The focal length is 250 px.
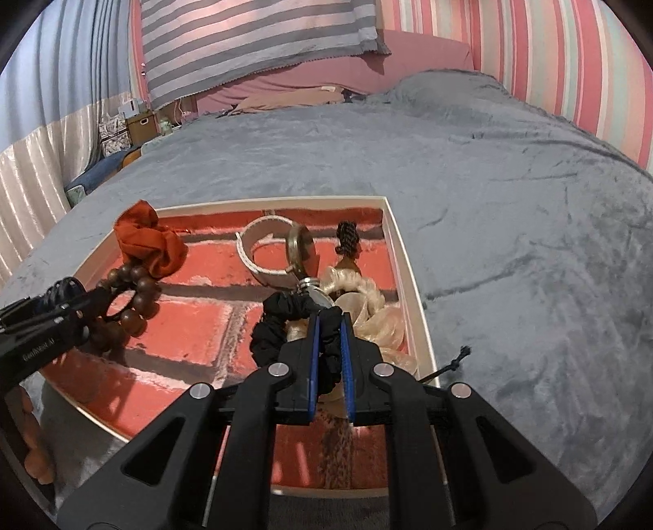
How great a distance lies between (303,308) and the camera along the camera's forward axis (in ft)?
0.433

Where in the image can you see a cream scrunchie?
[376, 314]

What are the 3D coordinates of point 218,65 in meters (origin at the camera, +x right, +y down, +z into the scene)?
(-0.727, -1.318, 1.215)

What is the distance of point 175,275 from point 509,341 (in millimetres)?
288

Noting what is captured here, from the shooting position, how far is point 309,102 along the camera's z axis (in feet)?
4.091

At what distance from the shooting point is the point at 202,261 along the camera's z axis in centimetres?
22.8

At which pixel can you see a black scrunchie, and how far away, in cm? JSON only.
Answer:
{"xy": [286, 326], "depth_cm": 13.6}

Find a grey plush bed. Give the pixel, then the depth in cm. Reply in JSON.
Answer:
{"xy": [510, 204], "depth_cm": 26.8}

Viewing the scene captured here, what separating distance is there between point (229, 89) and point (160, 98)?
60.8 cm

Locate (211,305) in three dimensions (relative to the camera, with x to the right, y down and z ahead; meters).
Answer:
(-0.091, 0.037, 0.185)

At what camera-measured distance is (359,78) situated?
1.324 m

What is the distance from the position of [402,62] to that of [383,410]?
1.836 m

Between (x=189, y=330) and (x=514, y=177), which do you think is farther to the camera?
(x=514, y=177)

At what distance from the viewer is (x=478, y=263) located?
0.663 feet

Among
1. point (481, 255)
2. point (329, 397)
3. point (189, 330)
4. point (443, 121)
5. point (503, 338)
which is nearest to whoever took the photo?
point (329, 397)

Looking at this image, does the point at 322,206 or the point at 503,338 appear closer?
the point at 503,338

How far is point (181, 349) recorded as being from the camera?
0.500 ft

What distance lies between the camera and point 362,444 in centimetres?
10.6

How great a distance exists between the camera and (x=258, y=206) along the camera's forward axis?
0.254 metres

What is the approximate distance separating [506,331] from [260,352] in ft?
0.547
